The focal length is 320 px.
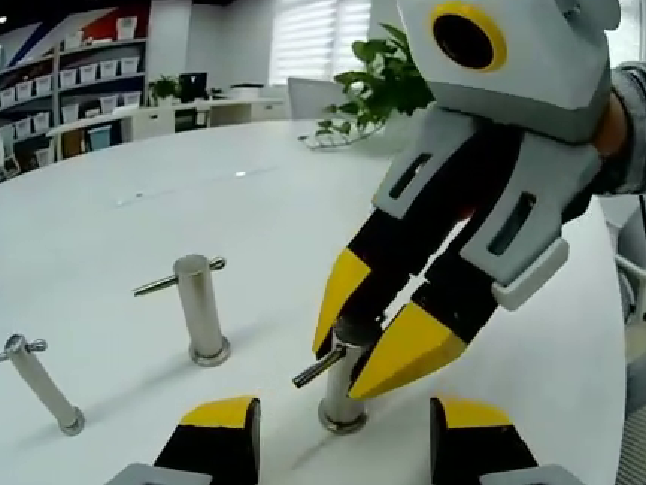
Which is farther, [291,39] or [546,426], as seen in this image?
[291,39]

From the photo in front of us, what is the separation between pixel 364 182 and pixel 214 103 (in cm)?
294.8

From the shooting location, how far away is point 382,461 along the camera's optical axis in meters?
0.123

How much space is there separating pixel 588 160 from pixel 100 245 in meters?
0.387

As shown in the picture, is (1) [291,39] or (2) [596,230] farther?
(1) [291,39]

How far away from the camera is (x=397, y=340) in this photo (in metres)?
0.106

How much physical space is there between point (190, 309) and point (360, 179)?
1.376 ft

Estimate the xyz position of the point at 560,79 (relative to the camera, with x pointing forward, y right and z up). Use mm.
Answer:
(64, 68, 49)

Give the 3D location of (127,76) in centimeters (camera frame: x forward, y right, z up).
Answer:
(350.4, -286.2, 245.1)

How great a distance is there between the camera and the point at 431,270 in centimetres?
11.0

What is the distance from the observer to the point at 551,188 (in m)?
0.086

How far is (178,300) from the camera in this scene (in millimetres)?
218

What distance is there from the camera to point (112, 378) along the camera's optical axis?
14.6 centimetres

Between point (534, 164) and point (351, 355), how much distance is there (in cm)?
9.9

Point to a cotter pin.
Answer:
(318, 367)

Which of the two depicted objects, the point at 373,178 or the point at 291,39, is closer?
the point at 373,178

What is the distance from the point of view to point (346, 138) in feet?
2.790

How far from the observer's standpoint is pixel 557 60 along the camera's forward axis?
0.061m
